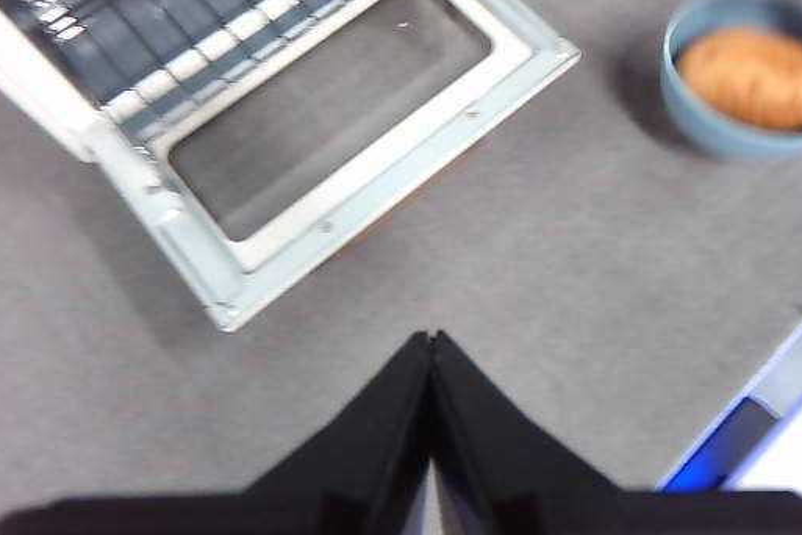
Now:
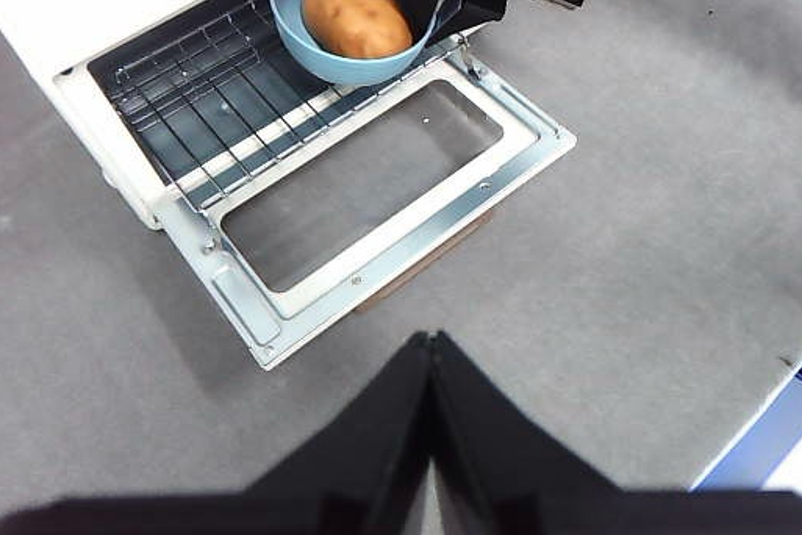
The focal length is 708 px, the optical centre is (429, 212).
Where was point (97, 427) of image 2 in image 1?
[43, 389]
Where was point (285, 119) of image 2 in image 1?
[232, 28]
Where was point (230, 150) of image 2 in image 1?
[168, 68]
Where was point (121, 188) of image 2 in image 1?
[38, 118]
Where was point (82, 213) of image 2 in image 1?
[6, 139]
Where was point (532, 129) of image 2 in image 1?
[527, 41]
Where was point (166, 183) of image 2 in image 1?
[95, 108]
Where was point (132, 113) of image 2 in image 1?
[48, 21]
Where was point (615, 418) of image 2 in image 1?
[613, 373]
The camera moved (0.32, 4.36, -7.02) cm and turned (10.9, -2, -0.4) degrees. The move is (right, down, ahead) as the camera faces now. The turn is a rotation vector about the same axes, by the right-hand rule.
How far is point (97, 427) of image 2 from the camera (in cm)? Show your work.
Same point in image 1: (43, 389)
Lens distortion: small
Corrected for the turn = (43, 389) rotated by (-10.9, 2, 0.4) degrees = (48, 533)
Shift in y = 533 − 427 = 106 px
Pixels from centre = 533 − 212 = 321 px
Depth = (focal length × move down − pixels from centre × move ahead) / shift = (708 × 4.36 − 321 × (-7.02)) / 106 = (3086.88 − (-2253.42)) / 106 = 5340.3 / 106 = 50.4 cm
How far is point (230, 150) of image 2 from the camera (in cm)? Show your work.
Same point in image 1: (168, 68)
Lens distortion: small
Corrected for the turn = (168, 68) rotated by (-10.9, 2, 0.4) degrees = (201, 204)
Shift in y = 204 − 150 = 54 px
Pixels from centre = 204 − 212 = -8 px
Depth = (focal length × move down − pixels from centre × move ahead) / shift = (708 × 4.36 − (-8) × (-7.02)) / 54 = (3086.88 − 56.16) / 54 = 3030.72 / 54 = 56.1 cm
